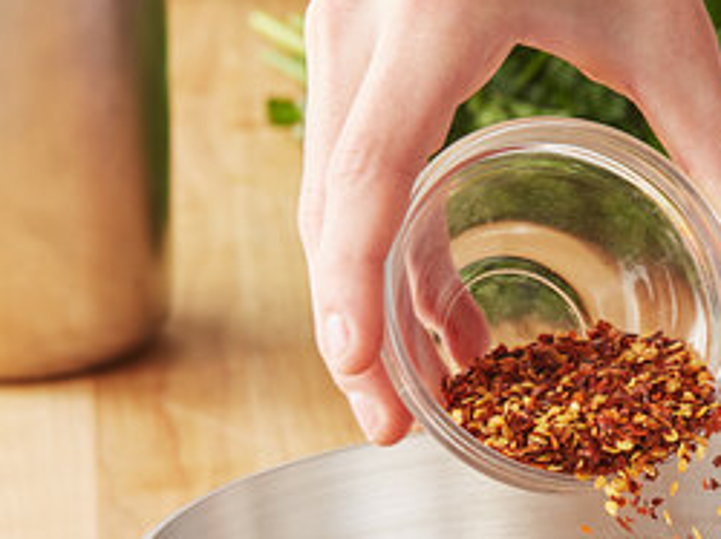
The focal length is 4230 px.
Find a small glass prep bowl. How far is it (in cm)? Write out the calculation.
Position in the image: (552, 266)
Opposite edges: (385, 306), (719, 223)
Apparent size = sqrt((719 - 385)^2 + (306 - 223)^2) = 344 px
Actual size: about 8.6 cm
Depth = focal length * actual size / apparent size = 4230 * 8.6 / 344 = 105.8 cm
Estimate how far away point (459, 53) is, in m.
0.989
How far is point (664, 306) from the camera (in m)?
1.075
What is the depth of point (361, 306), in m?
0.958
